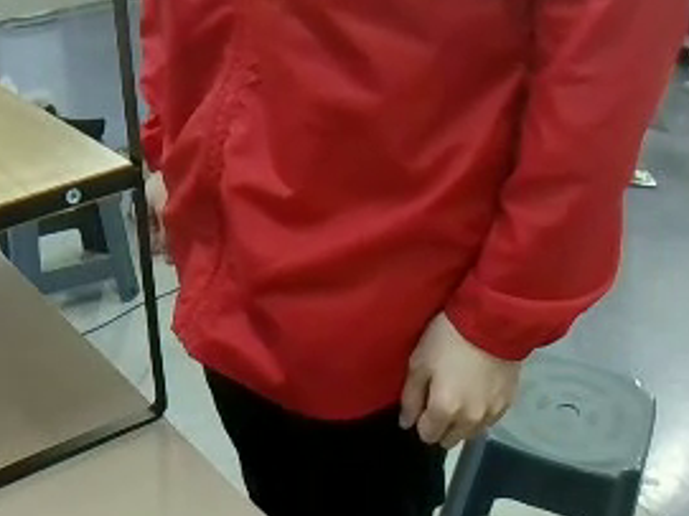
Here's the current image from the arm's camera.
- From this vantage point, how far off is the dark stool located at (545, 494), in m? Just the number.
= 1.214
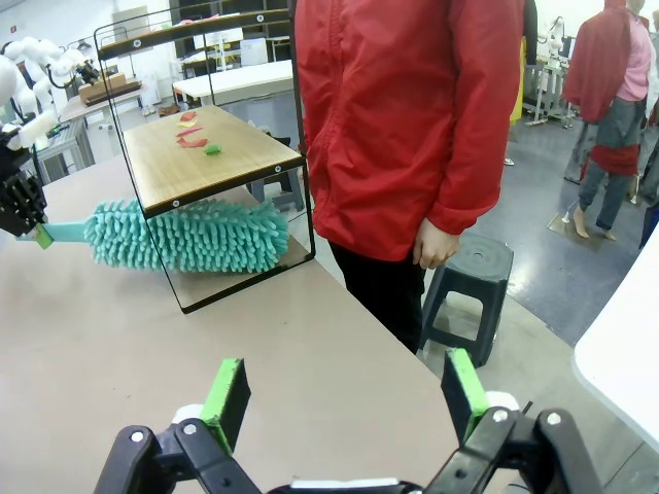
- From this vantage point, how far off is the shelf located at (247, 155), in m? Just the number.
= 0.464
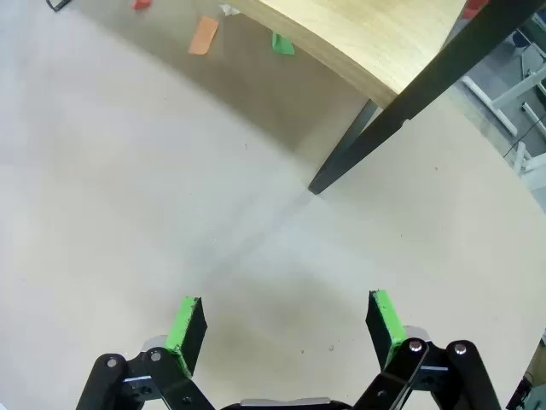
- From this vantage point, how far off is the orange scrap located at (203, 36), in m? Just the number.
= 0.281
